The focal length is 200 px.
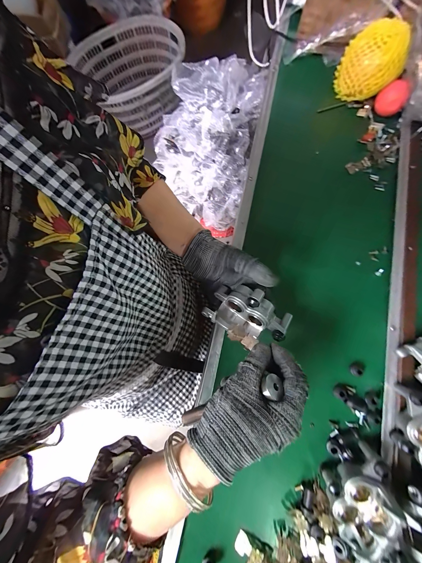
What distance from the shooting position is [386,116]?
15.36 inches

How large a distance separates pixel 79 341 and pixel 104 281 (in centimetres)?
5.8

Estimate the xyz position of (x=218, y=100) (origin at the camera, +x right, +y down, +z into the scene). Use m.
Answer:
(0.023, -0.573, 0.636)

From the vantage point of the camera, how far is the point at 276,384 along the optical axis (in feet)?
0.64

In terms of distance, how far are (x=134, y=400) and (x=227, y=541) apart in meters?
0.24

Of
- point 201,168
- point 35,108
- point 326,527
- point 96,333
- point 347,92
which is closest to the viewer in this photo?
point 35,108

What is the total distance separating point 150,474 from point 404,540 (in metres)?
0.31

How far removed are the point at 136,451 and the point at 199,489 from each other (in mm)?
83

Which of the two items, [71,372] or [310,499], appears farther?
[310,499]

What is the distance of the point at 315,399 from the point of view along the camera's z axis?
0.31 meters

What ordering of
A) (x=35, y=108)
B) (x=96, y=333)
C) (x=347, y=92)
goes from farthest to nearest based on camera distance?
(x=347, y=92)
(x=96, y=333)
(x=35, y=108)

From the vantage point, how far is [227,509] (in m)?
0.29

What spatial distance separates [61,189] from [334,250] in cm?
39.2

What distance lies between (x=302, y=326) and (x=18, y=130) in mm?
386

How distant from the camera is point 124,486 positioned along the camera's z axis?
175 mm

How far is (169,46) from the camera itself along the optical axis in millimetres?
1176

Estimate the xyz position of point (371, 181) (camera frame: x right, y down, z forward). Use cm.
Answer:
(29.7, -18.5, 37.2)

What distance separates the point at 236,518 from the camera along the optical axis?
28.7cm

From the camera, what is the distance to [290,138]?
42.1cm

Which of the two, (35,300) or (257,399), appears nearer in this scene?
(35,300)

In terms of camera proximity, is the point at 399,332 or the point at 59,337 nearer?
the point at 59,337

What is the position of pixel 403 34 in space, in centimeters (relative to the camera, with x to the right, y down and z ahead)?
(30.9, -39.5, 32.2)

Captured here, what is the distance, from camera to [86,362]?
7.25 inches
